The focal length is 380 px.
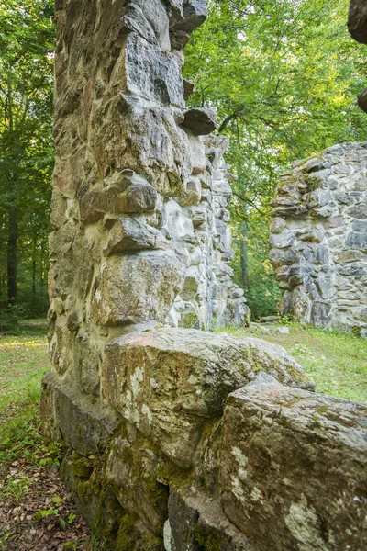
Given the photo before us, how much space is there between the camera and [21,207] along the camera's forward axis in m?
11.1

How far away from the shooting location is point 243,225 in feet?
43.6

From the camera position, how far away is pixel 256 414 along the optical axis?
1.02 metres

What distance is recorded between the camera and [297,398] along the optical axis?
1.05 meters

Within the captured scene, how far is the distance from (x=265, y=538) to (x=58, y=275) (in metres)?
2.30

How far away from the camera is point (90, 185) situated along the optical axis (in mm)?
2396

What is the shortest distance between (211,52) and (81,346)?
778 cm

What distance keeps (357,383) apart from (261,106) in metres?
8.62

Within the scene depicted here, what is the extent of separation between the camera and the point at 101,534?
1.70 metres

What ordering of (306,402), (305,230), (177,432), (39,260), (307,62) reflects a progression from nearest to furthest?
(306,402) → (177,432) → (305,230) → (307,62) → (39,260)

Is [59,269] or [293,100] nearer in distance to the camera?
[59,269]

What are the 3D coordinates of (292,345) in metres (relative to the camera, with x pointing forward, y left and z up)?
(4.75, -1.36, -0.88)

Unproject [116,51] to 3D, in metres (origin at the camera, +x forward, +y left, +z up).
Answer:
(2.15, 0.38, 1.27)

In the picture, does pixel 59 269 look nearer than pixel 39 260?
Yes

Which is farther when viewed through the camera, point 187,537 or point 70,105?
point 70,105

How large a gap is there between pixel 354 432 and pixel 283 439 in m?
0.17

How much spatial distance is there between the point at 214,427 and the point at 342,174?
21.3 ft

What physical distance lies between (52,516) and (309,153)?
34.5 ft

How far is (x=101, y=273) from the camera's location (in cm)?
208

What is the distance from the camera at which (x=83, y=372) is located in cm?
225

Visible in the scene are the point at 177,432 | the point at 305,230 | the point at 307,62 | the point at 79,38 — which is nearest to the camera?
the point at 177,432

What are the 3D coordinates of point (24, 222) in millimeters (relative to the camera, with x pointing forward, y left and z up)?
(10070, 4220, 1399)

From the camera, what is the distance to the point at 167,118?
215 centimetres
